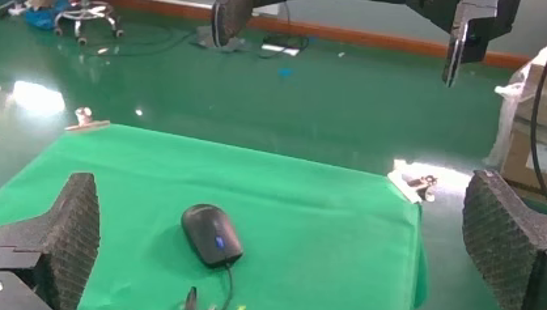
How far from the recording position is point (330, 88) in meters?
2.73

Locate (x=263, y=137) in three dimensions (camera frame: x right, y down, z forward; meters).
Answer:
(-0.043, -0.069, 2.324)

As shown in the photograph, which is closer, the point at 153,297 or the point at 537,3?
the point at 153,297

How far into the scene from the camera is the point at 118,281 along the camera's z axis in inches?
26.13

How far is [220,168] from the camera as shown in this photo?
34.16 inches

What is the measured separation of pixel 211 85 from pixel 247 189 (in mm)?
1913

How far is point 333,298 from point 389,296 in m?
0.07

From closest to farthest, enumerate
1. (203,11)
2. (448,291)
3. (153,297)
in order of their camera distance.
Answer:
(153,297) < (448,291) < (203,11)

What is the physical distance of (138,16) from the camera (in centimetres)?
339.2

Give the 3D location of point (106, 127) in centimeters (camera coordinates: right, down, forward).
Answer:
(-27.9, -4.6, 93.8)

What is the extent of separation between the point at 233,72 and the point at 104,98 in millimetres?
653

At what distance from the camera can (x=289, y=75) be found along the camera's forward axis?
9.255 ft

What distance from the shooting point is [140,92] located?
258.8 centimetres

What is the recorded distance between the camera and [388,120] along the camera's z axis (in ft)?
8.15

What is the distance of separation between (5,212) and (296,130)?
1.71m

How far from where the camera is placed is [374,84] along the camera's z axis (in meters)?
2.79

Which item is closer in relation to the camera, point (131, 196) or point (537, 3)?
point (131, 196)

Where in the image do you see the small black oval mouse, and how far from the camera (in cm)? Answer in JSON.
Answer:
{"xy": [212, 234], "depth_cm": 70.7}
